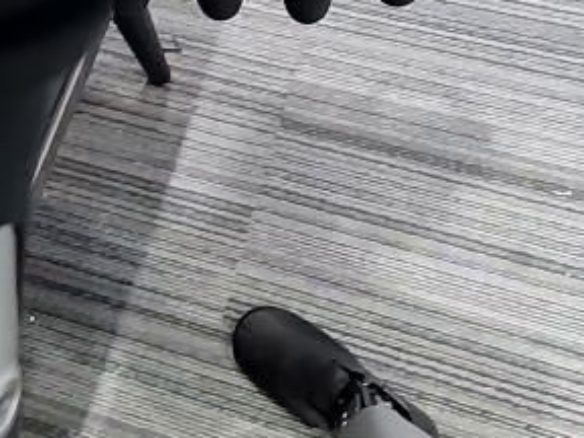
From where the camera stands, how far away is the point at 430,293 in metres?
0.577

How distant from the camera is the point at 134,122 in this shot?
62.3 cm

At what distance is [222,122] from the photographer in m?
0.620

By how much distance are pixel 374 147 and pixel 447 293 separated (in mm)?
148

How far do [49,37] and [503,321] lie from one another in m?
0.558

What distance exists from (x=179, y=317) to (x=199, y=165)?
0.473 ft

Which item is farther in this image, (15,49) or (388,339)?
(388,339)

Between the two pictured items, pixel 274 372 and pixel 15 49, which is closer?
pixel 15 49

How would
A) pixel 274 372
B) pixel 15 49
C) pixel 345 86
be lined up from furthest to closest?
1. pixel 345 86
2. pixel 274 372
3. pixel 15 49

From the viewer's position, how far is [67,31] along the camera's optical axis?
0.062 metres

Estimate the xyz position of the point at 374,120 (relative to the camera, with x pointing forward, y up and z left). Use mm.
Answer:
(615, 96, -79)

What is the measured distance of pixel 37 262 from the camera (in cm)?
58.9

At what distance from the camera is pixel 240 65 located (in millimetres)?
635

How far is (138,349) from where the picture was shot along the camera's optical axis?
569mm

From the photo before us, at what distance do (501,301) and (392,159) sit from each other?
0.514ft

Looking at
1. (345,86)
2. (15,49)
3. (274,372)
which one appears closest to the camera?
(15,49)

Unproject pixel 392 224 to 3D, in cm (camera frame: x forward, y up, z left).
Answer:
(59.1, -0.4, -9.1)

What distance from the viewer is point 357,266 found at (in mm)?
583

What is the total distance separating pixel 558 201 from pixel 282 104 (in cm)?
26.8

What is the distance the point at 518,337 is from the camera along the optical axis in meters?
0.567

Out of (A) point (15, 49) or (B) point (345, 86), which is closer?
(A) point (15, 49)

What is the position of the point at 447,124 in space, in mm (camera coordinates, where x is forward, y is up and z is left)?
(613, 91, -147)

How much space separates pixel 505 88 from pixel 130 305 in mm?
409
